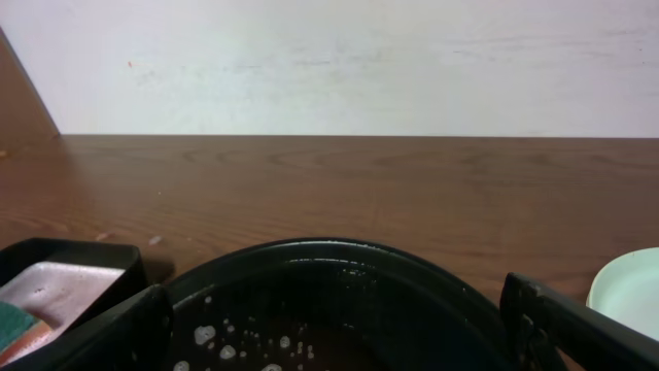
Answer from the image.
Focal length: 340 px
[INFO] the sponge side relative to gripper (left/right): left
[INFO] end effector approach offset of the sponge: 138 millimetres
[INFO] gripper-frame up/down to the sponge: down: 164 millimetres
